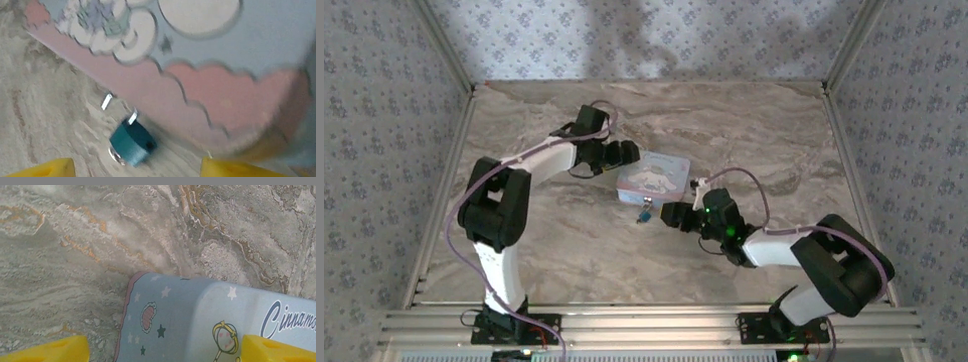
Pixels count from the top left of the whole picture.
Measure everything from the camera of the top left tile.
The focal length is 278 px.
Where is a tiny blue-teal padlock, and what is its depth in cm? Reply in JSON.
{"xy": [133, 143], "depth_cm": 15.8}
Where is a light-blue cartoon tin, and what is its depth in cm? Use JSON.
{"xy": [191, 1], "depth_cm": 8.1}
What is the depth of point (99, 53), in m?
0.106
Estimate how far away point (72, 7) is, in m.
0.135
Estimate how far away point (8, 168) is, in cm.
28.3
